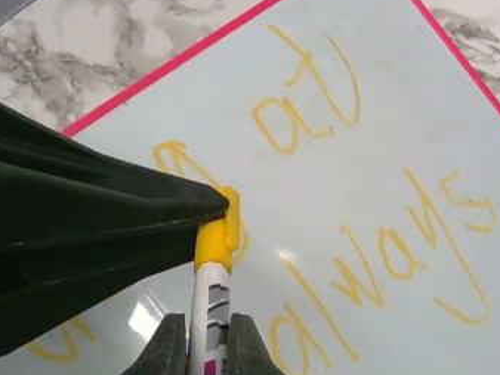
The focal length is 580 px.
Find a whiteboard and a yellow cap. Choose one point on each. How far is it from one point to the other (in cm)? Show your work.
Whiteboard: at (425, 278), depth ≈ 34.4 cm
Yellow cap: at (218, 238), depth ≈ 17.1 cm
Gap across the image ≈ 11.9 cm
Depth gap = 34.4 - 17.1 = 17.3 cm
Total distance = sqrt(gap across the image^2 + depth gap^2) = sqrt(11.9^2 + 17.3^2) = 21.0 cm
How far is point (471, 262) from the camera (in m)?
0.355
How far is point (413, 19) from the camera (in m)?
0.378
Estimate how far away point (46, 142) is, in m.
0.183
